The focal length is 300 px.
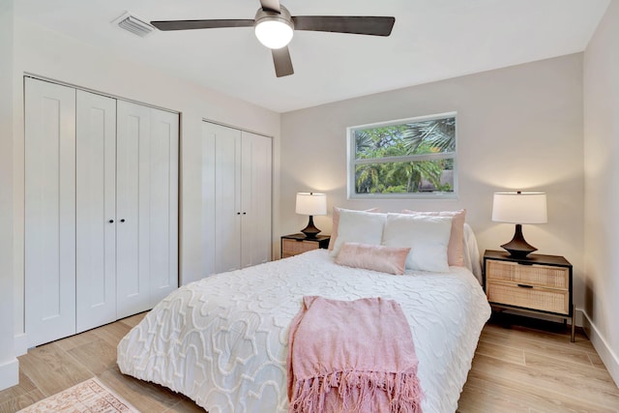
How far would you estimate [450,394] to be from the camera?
1.30 metres

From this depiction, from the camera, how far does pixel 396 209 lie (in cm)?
349

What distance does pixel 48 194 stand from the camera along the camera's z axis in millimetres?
2332

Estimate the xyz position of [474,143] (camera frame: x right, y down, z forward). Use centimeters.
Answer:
(169, -64, 305)

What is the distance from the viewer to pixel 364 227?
9.09ft

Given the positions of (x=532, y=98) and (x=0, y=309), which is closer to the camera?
(x=0, y=309)

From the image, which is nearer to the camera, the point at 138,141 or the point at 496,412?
the point at 496,412

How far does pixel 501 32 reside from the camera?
2264mm

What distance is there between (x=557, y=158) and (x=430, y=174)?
43.4 inches

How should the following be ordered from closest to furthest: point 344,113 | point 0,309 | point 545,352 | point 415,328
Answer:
point 415,328, point 0,309, point 545,352, point 344,113

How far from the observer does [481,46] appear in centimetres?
248

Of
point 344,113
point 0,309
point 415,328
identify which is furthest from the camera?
point 344,113

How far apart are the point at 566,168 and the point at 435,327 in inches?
89.5

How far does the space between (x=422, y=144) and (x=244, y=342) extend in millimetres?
2923

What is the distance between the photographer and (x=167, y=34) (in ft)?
7.66

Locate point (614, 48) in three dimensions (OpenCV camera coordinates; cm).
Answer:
(195, -101, 190)

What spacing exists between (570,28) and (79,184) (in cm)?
405

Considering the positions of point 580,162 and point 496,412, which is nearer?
point 496,412

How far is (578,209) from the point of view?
102 inches

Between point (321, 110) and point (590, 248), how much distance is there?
3.16m

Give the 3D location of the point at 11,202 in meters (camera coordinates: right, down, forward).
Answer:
(-1.84, -0.02, 1.84)

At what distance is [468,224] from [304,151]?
231cm

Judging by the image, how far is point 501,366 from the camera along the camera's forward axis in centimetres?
203
